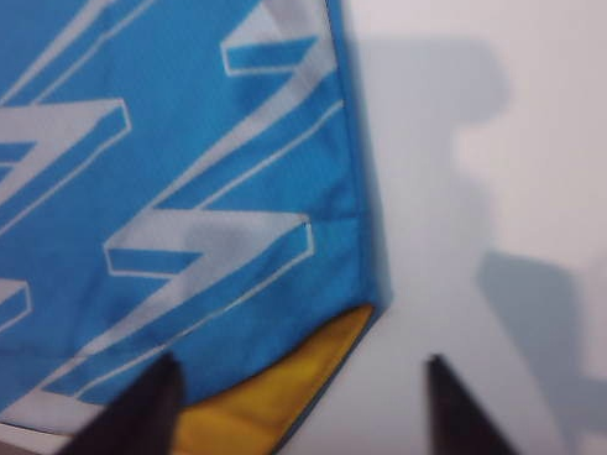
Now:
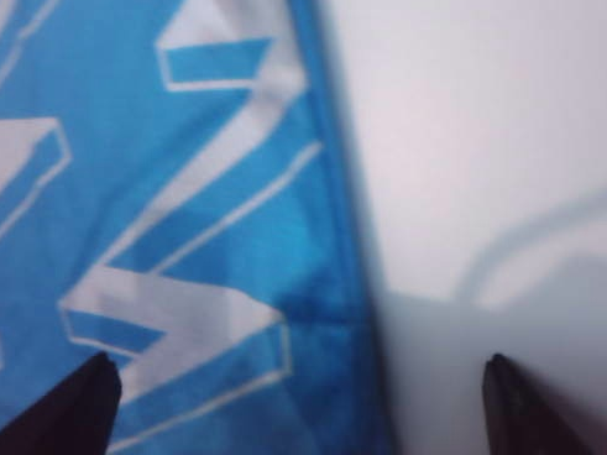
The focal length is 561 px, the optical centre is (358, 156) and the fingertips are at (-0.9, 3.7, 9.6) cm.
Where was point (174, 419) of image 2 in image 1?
[205, 318]
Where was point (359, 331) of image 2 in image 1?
[363, 220]
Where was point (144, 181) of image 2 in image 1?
[196, 141]
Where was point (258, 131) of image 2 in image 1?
[296, 99]
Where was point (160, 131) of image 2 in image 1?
[215, 105]
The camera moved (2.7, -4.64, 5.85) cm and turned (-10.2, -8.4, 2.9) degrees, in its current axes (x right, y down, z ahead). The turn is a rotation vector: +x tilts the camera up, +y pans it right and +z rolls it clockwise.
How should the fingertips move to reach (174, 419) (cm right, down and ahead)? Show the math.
In image 1: (205, 318)
Lens distortion: small
With the camera's turn undone = (205, 318) rotated by (10.2, 8.4, -2.9) degrees = (300, 216)
Disparity in y = 216 - 419 = -203 px
Pixels from centre = 216 - 156 = 60 px
Depth = (focal length * move down - pixels from centre * move ahead) / disparity = (561 * (-4.64) - 60 * 5.85) / (-203) = (-2603.04 - 351) / (-203) = -2954.04 / (-203) = 14.6 cm
Right of the camera = (x - centre x) * depth / focal length = (174 - 358) * 14.6 / 561 = -4.8 cm
Down from the camera = (y - centre y) * depth / focal length = (419 - 156) * 14.6 / 561 = 6.8 cm
From the fingertips = (right, down, depth) - fingertips = (-4.8, 6.8, 14.6) - (-0.9, 3.7, 9.6) = (-3.9, 3.1, 5.0) cm
If I closed now, would that point be between the fingertips? no
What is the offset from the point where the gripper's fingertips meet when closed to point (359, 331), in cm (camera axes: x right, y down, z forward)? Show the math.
In image 1: (363, 220)
Lens distortion: small
With the camera's turn undone = (363, 220) rotated by (10.2, 8.4, -2.9) degrees = (447, 117)
Disparity in y = 117 - 331 = -214 px
Pixels from centre = 117 - 156 = -39 px
Depth = (focal length * move down - pixels from centre * move ahead) / disparity = (561 * (-4.64) - (-39) * 5.85) / (-214) = (-2603.04 - (-228.15)) / (-214) = -2374.89 / (-214) = 11.1 cm
Right of the camera = (x - centre x) * depth / focal length = (359 - 358) * 11.1 / 561 = 0.0 cm
Down from the camera = (y - centre y) * depth / focal length = (331 - 156) * 11.1 / 561 = 3.5 cm
From the fingertips = (right, down, depth) - fingertips = (0.0, 3.5, 11.1) - (-0.9, 3.7, 9.6) = (0.9, -0.2, 1.5) cm
If I closed now, would that point be between the fingertips? maybe
